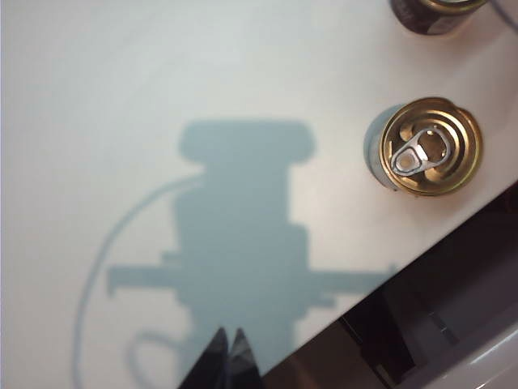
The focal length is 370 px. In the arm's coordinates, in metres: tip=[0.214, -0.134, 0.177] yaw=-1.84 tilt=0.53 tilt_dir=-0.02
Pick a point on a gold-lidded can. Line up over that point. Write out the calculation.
Gold-lidded can: pixel (425, 149)
Going straight down, the gripper lands at: (283, 253)
Offset right in the picture ≈ 0.080 m
Offset up in the picture ≈ 0.067 m
Picture right, in the arm's axes = (cos(yaw), sin(yaw)) = (cos(-1.84), sin(-1.84)) = (-0.266, -0.964)
Picture up, in the arm's axes = (-sin(yaw), cos(yaw)) = (0.964, -0.266)
Move = offset right × picture right + offset up × picture up = 0.080 × (-0.266, -0.964) + 0.067 × (0.964, -0.266) = (0.043, -0.095) m
Goal = tip + move = (0.214, -0.134) + (0.043, -0.095) = (0.257, -0.229) m
Distance to move = √(0.043² + (-0.095)²) = 0.104 m
Already lined up (within 0.02 m)? 0.104 ≥ 0.02, so no
